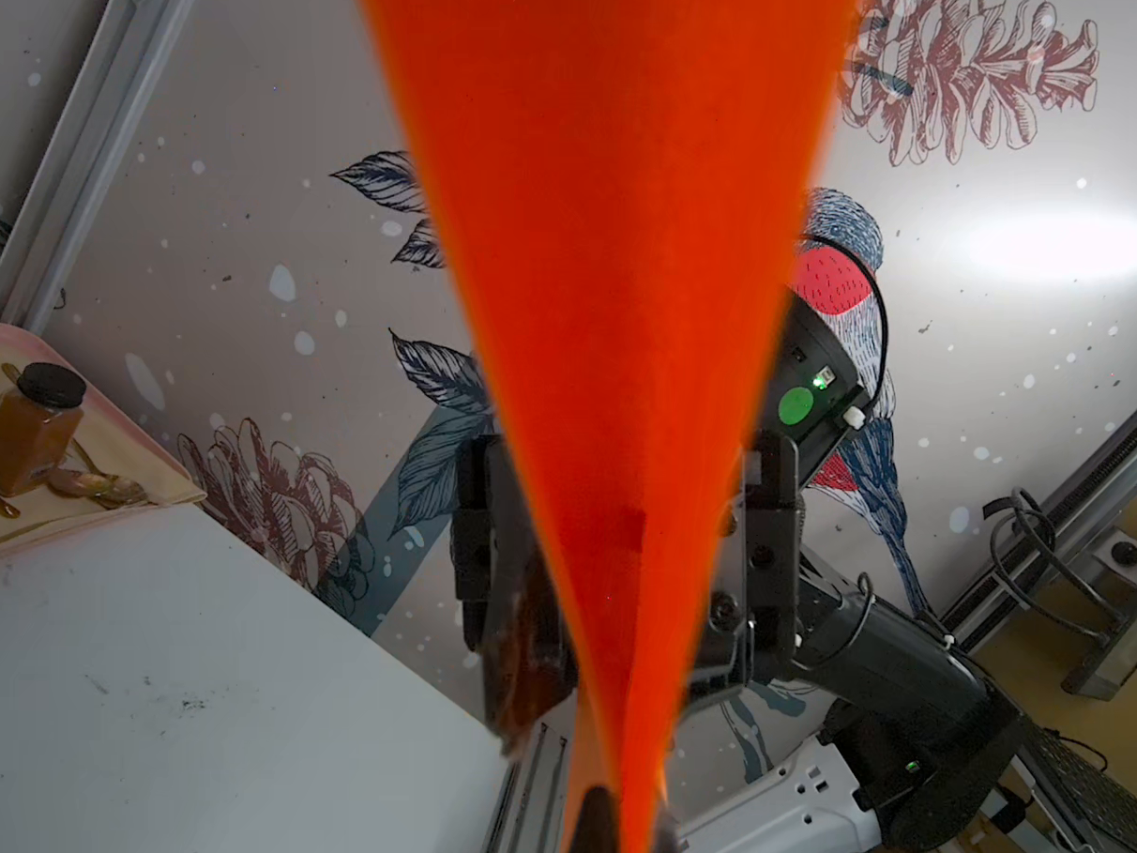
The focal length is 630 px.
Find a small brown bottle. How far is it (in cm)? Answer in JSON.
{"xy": [34, 421], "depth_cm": 52.5}
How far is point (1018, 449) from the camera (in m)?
0.667
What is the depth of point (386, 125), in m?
0.637
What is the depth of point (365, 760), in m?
0.589
